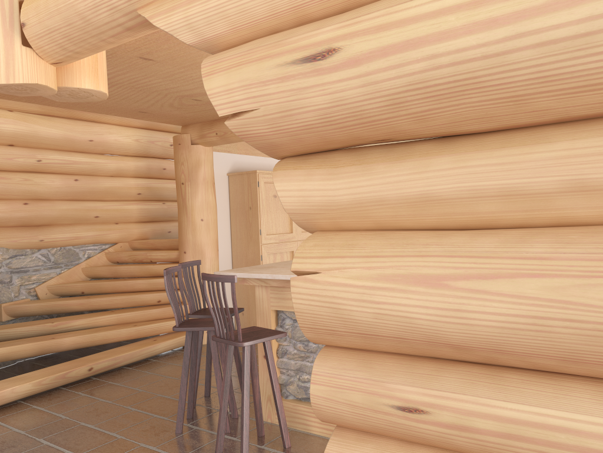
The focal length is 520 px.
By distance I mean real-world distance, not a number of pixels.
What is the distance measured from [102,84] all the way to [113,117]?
14.0 feet

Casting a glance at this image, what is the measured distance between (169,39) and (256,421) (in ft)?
9.70

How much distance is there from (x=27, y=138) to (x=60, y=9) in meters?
4.32

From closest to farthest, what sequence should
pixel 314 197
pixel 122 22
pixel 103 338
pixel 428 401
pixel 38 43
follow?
pixel 428 401, pixel 314 197, pixel 122 22, pixel 38 43, pixel 103 338

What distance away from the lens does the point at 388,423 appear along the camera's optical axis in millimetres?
1812

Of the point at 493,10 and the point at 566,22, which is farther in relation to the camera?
the point at 493,10

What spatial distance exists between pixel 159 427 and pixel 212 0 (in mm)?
3455

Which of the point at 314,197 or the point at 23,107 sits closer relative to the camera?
the point at 314,197

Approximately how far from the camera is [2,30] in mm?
3222

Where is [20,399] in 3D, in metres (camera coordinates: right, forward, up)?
(-2.79, 5.20, -1.72)

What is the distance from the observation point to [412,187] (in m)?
1.81

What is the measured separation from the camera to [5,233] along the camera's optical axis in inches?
257

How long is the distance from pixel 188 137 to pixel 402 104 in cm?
583

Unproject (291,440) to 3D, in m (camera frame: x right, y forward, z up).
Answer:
(-0.08, 3.97, -1.63)

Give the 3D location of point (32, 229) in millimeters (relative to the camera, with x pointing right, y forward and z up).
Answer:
(-3511, 6821, -42)

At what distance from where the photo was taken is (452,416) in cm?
167

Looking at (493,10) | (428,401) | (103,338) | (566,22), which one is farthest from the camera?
(103,338)

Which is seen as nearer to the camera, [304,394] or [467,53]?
[467,53]

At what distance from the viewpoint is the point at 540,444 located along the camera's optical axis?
151cm

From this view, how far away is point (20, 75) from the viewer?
10.6ft

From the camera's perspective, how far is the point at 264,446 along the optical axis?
12.8 feet

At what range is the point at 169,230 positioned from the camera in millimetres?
8498

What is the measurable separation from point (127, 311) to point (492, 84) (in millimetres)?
6155
